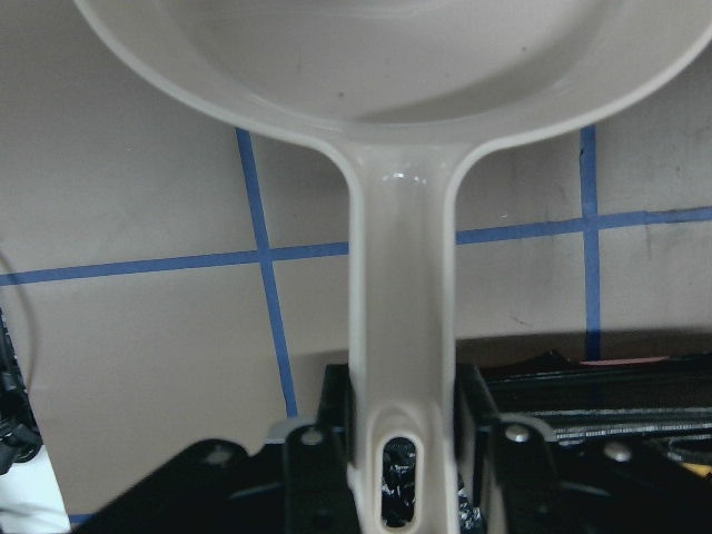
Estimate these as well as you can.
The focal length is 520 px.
<question>Between the surface at (236,462) and the surface at (126,336), which is at greater depth?</question>
<answer>the surface at (126,336)</answer>
<question>Which is nearer in depth, the surface at (684,484) or the surface at (597,303)?</question>
<answer>the surface at (684,484)</answer>
<question>Which is at a greater distance from the camera, the surface at (653,503) or the surface at (293,225)?</question>
<answer>the surface at (293,225)</answer>
<question>Range to the surface at (214,355) in m?</question>
<answer>0.428 metres</answer>
<question>Please estimate how far the surface at (293,225) lies from the surface at (684,484). (in m)</question>
<answer>0.325 metres</answer>
<question>Compute the norm of the vector from the surface at (214,355) to the surface at (126,336). (in m)</question>
<answer>0.076 metres</answer>
